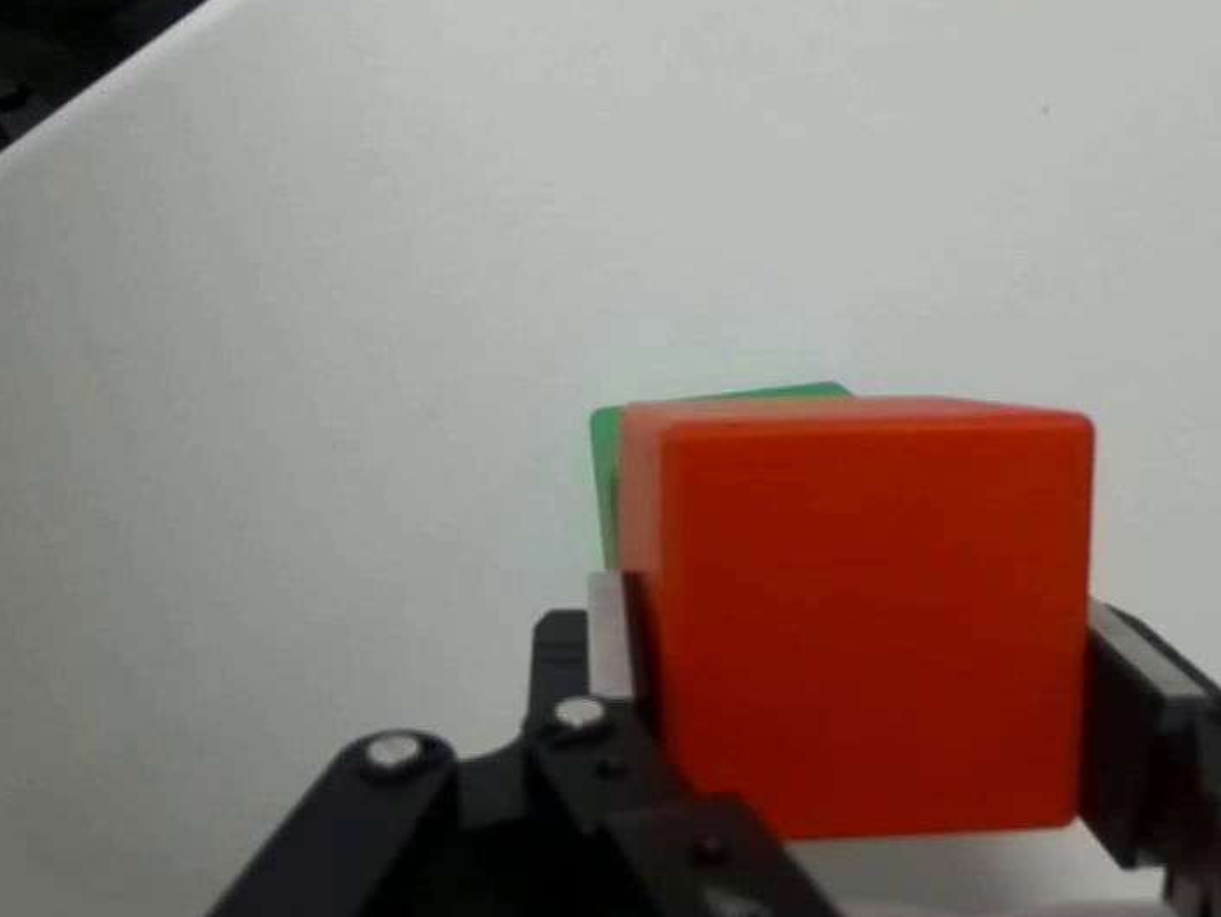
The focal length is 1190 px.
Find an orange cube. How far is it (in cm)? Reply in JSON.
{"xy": [874, 622], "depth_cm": 14.3}
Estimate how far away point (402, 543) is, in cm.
23.5
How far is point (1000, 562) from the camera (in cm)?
14.3
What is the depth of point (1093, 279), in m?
0.23
